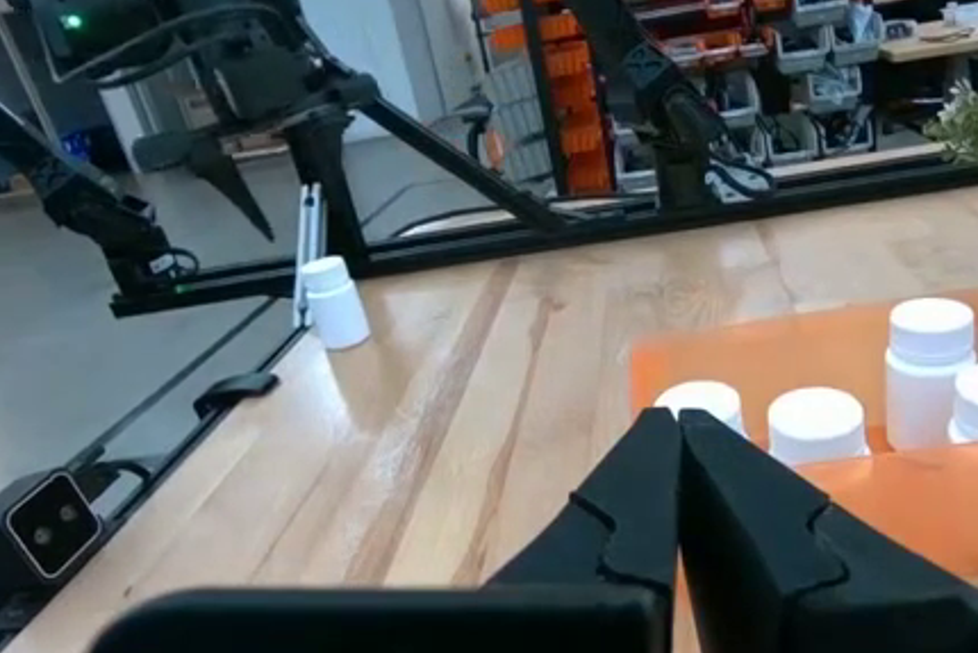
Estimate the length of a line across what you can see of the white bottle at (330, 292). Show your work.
Physical size ≈ 7.5 cm
Endpoints: (320, 261), (349, 347)
Size in the image = √((349 - 320)² + (347 - 261)²) = 91 px
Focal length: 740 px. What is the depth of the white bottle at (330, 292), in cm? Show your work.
Distance = focal length × physical size / size in the image = 740 × 7.5 / 91 = 61.0 cm
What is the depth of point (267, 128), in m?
0.555
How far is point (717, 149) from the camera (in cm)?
75.0
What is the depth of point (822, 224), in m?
0.691
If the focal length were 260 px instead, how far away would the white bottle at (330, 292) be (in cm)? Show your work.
Distance = focal length × physical size / size in the image = 260 × 7.5 / 91 = 21.4 cm
